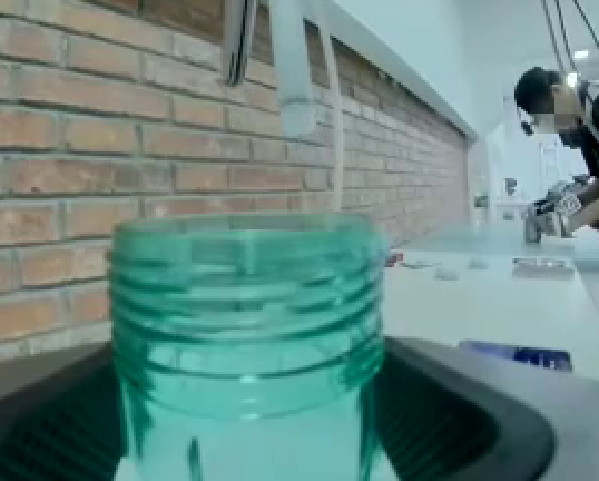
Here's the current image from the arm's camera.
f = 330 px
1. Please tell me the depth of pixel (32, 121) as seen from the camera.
0.32 m.
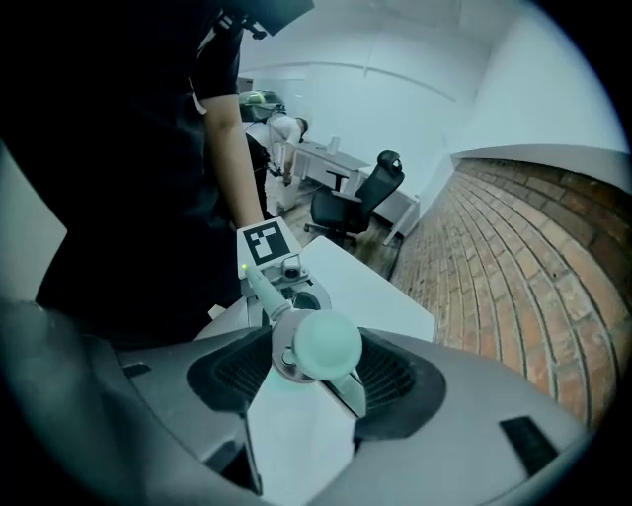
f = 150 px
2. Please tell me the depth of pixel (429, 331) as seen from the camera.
0.44 m.
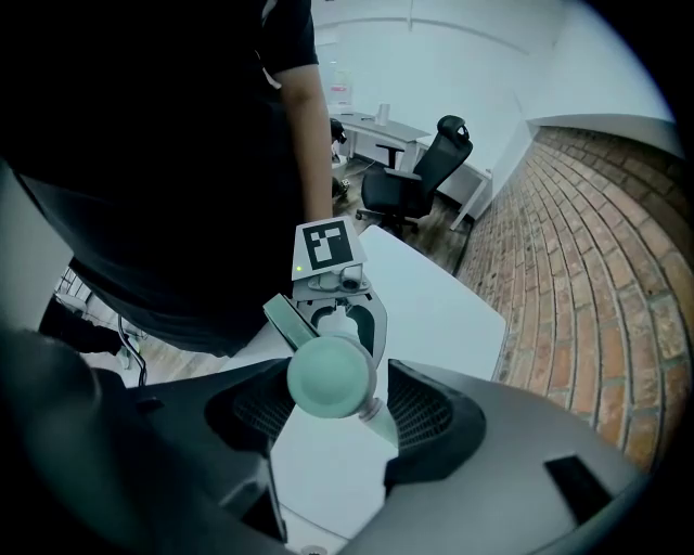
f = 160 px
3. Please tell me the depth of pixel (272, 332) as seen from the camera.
0.37 m.
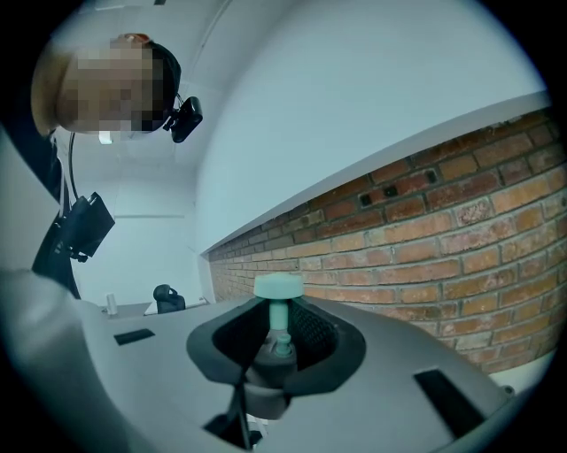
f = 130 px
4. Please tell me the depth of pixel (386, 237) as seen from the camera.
0.31 m.
